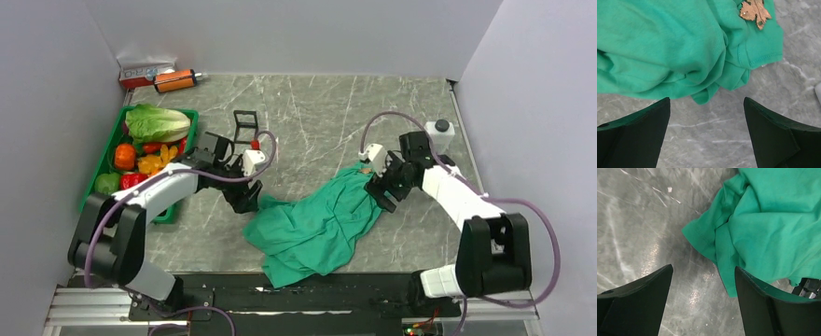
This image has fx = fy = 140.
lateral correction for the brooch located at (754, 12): right
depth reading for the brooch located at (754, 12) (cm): 14
